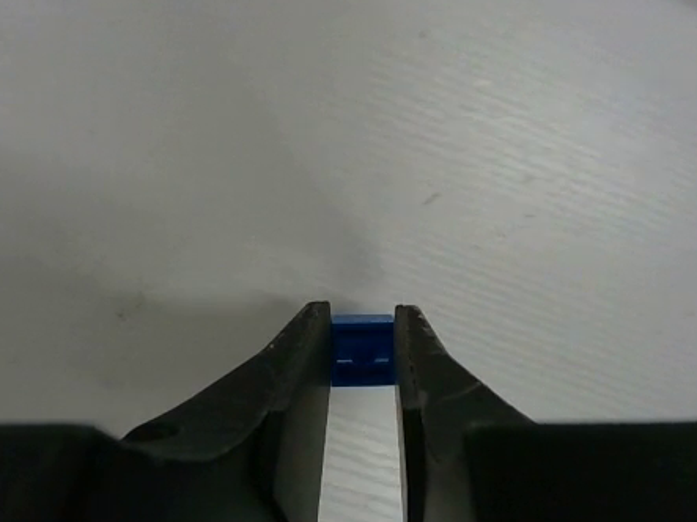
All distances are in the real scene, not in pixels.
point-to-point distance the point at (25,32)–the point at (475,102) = 12 centimeters.
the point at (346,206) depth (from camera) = 17 centimeters.
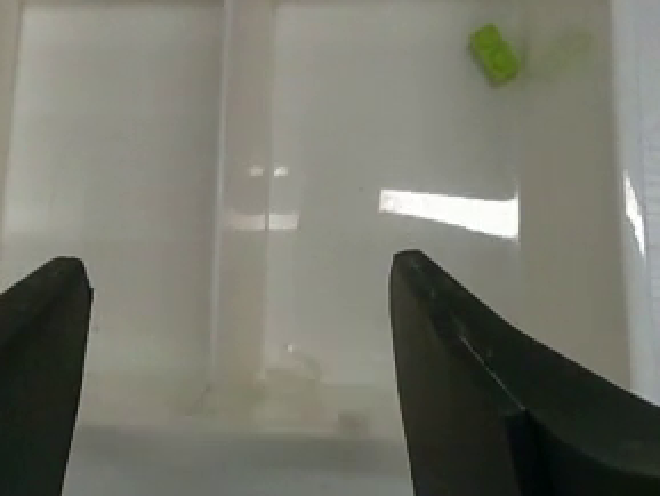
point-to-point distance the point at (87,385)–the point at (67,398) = 15 centimeters.
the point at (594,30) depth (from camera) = 19 centimeters.
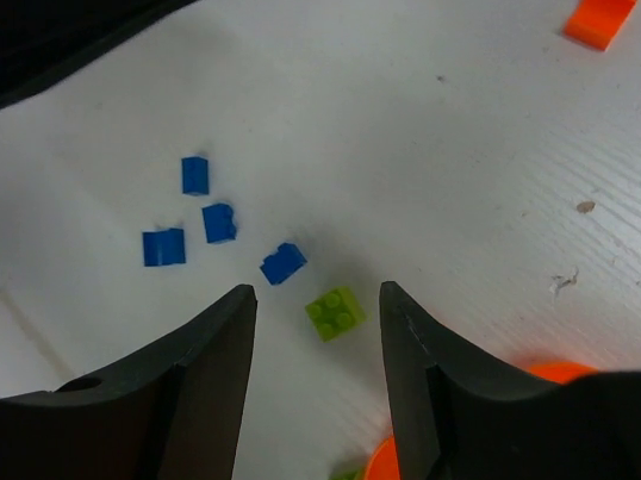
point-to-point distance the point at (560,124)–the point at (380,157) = 7 centimeters.
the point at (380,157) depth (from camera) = 18 centimeters.
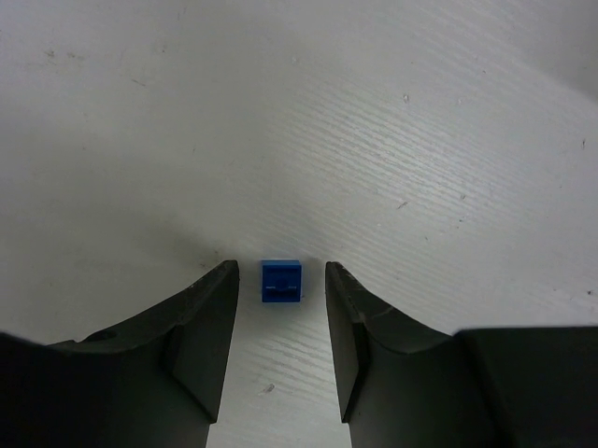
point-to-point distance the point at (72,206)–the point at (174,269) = 5 centimeters.
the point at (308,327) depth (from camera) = 16 centimeters.
